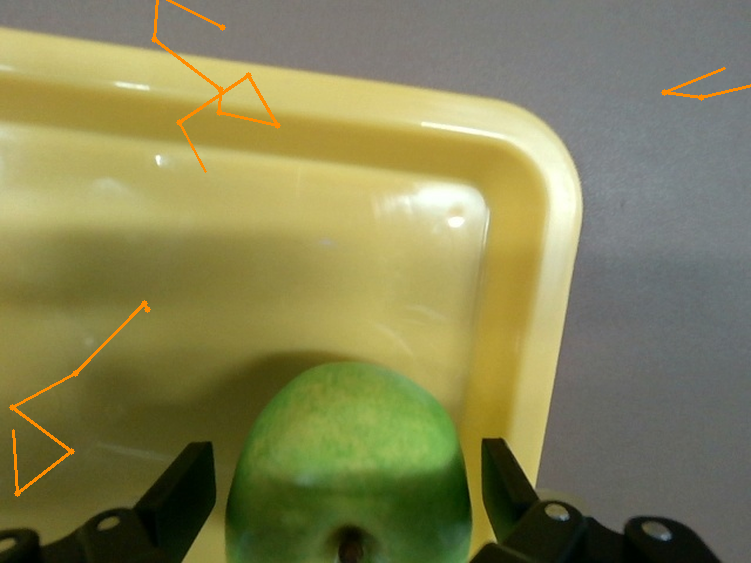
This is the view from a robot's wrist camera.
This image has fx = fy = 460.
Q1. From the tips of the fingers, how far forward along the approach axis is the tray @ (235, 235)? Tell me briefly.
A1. 1.9 centimetres along the approach axis.

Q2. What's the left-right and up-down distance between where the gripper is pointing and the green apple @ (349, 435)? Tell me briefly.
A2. 0.2 centimetres right and 2.1 centimetres up, then it's aligned.

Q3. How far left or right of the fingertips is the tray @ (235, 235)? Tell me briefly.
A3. Estimate: 4.4 centimetres left.

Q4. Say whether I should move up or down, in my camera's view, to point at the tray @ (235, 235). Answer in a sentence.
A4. Camera frame says up.

